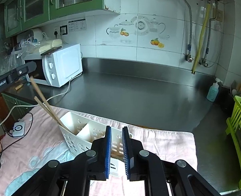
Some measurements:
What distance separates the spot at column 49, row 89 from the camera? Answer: 75.9 centimeters
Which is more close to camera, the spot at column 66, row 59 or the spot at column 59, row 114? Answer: the spot at column 59, row 114
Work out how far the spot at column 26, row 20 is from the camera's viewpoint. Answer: 58.3 centimeters
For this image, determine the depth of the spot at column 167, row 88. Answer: 80.9 centimeters
